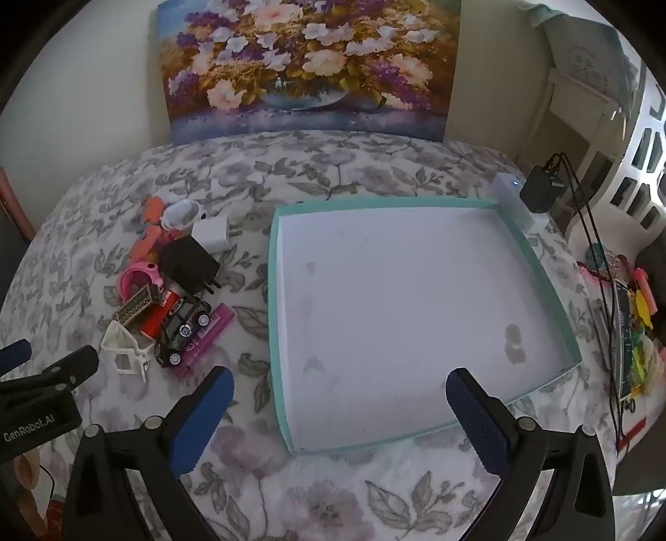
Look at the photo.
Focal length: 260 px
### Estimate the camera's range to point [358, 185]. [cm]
~32.4 cm.

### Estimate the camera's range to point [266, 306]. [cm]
~22.7 cm.

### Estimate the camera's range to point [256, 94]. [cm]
~36.4 cm.

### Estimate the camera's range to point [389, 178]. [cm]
~33.7 cm.

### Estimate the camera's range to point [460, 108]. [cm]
~40.7 cm.

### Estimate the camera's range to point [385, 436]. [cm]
~17.0 cm.

